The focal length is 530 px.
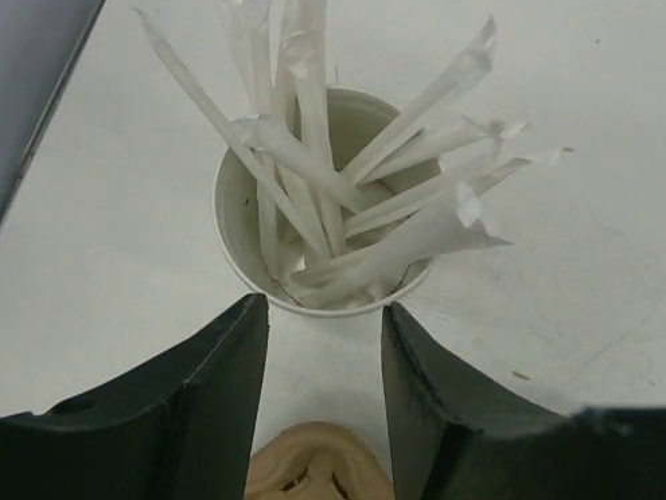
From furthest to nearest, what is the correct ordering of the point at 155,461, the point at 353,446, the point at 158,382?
the point at 353,446 > the point at 158,382 > the point at 155,461

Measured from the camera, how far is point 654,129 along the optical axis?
1.262 feet

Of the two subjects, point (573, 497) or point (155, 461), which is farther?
point (155, 461)

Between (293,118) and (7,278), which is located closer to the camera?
(293,118)

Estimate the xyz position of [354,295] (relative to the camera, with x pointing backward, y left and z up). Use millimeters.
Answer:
(-260, -11, -22)

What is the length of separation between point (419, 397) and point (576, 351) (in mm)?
328

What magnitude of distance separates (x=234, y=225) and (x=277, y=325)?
14.2 cm

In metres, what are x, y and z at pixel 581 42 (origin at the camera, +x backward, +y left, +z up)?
(-0.396, -0.189, 0.158)

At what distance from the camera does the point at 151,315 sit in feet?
1.26

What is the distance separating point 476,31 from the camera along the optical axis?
1.313 ft

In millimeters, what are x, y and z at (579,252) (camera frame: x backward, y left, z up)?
(-375, -177, -1)

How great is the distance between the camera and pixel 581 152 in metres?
0.39

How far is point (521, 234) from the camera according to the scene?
37.9 cm

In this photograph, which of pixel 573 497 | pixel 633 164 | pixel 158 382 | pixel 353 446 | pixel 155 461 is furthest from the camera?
pixel 633 164

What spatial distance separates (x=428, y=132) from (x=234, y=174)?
92mm

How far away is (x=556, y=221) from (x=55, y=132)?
383 millimetres

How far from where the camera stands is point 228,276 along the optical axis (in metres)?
0.39

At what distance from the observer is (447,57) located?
1.312 feet

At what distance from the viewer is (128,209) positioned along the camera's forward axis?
15.62 inches

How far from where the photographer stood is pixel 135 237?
0.39m

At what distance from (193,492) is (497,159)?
0.483 feet

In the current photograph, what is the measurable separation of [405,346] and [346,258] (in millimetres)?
150
